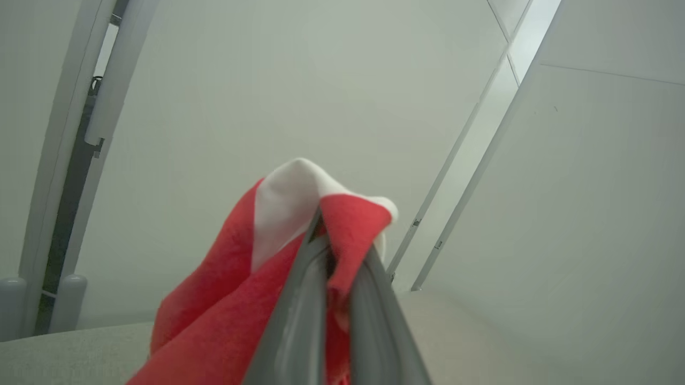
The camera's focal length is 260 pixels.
The real-world distance between the surface at <294, 118> and the pale wall at <268, 81> is approximately 3.8 inches.
The distance between the lens and the pale wall at <268, 81> is 20.1 inches.
The depth of the surface at <194, 63> is 16.7 inches.
The camera sees the surface at <51, 281> at a depth of 16.8 inches.
Between the surface at <421, 48> and the surface at <511, 106>, the one that lies farther from the camera is the surface at <511, 106>.
